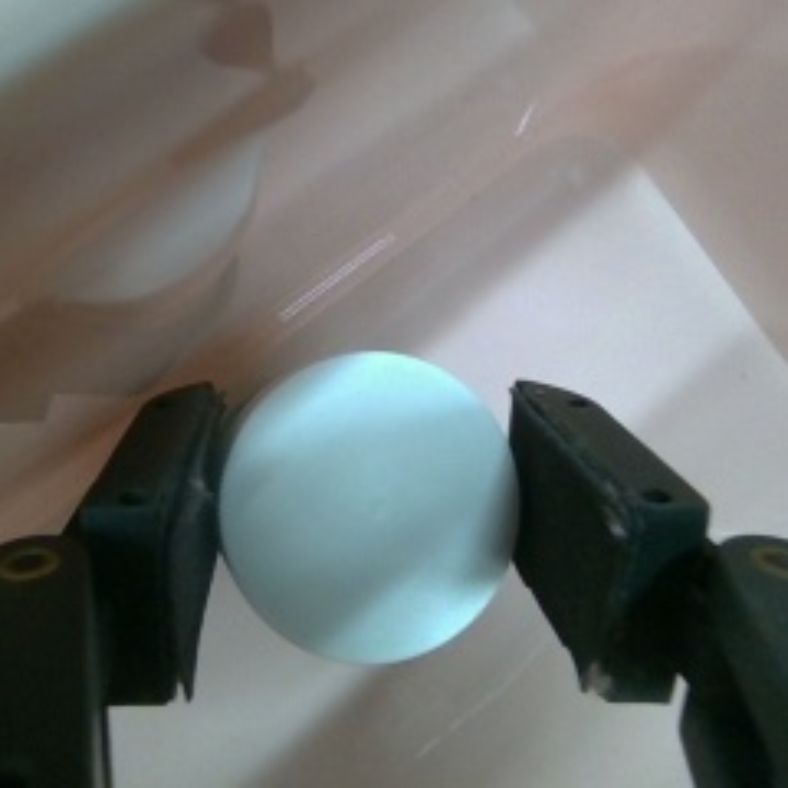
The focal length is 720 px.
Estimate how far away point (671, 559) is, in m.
0.068
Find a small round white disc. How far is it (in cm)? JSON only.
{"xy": [369, 481], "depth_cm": 7.5}
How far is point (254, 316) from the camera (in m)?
0.143
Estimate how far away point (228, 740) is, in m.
0.138
